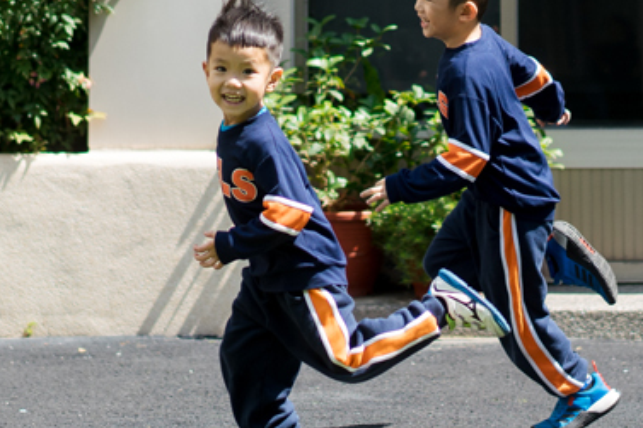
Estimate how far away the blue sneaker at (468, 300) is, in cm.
783.2
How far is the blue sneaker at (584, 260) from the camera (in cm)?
874.2
